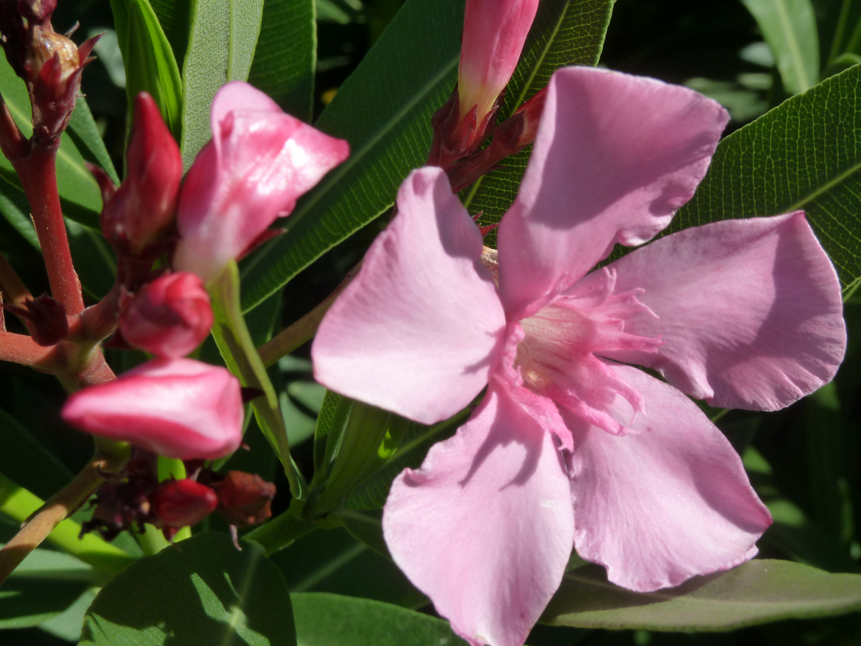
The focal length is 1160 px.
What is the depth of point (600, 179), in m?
0.111
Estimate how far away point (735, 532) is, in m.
0.120
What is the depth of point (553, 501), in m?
0.116
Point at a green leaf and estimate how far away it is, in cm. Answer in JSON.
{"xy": [250, 368], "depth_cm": 9.9}
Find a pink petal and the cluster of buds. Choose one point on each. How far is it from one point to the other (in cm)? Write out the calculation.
Pink petal: at (415, 312), depth ≈ 10.3 cm
Cluster of buds: at (193, 258), depth ≈ 9.3 cm
Offset in the image plane ≈ 1.8 cm
Depth offset = 10.3 - 9.3 = 1.0 cm
Total distance = √(offset in the image plane² + depth offset²) = √(1.8² + 1.0²) = 2.1 cm
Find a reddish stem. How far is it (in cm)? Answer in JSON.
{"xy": [51, 223], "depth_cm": 11.0}
